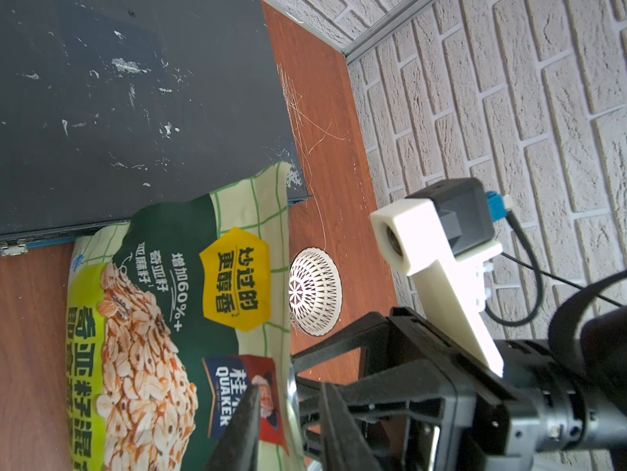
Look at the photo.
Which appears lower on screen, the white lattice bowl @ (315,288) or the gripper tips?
the gripper tips
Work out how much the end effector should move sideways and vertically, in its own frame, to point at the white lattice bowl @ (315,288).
right: 3.5 centimetres, down: 15.4 centimetres
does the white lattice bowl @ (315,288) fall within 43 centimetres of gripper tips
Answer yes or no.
yes
